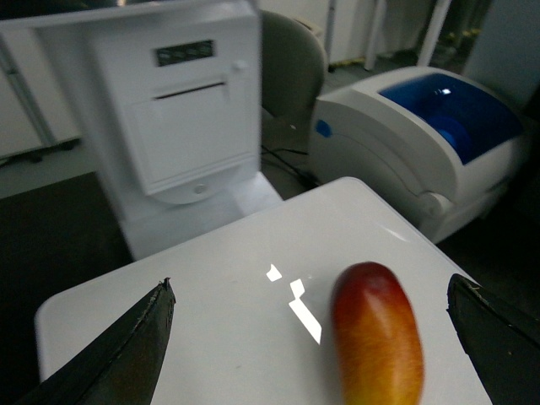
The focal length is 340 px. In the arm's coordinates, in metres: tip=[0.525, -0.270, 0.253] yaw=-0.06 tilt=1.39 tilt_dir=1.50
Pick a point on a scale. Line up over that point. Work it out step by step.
Scale: at (190, 126)
Going straight down, the gripper lands: below the picture
Offset right in the picture: about -0.083 m
Offset up in the picture: about 0.221 m
Picture right, in the arm's axes = (cos(yaw), sin(yaw)) = (cos(-0.06), sin(-0.06)) = (0.998, -0.060)
Picture up, in the arm's axes = (-sin(yaw), cos(yaw)) = (0.060, 0.998)
Move = offset right * picture right + offset up * picture up = -0.083 * (0.998, -0.060) + 0.221 * (0.060, 0.998) = (-0.070, 0.226) m
Goal = tip + move = (0.525, -0.270) + (-0.070, 0.226) = (0.455, -0.044) m
Length of the move = sqrt((-0.070)^2 + 0.226^2) = 0.237 m
Lined up before the move (within 0.02 m)? 0.237 >= 0.02, so no
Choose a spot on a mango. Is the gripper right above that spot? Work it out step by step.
Mango: at (375, 337)
Going straight down, the gripper lands: below the picture
Offset right in the picture: about 0.059 m
Offset up in the picture: about 0.052 m
Picture right, in the arm's axes = (cos(yaw), sin(yaw)) = (cos(-0.06), sin(-0.06)) = (0.998, -0.060)
Picture up, in the arm's axes = (-sin(yaw), cos(yaw)) = (0.060, 0.998)
Move = offset right * picture right + offset up * picture up = 0.059 * (0.998, -0.060) + 0.052 * (0.060, 0.998) = (0.062, 0.048) m
Goal = tip + move = (0.525, -0.270) + (0.062, 0.048) = (0.587, -0.222) m
Length of the move = sqrt(0.062^2 + 0.048^2) = 0.078 m
Lined up (within 0.02 m)? 0.078 >= 0.02, so no
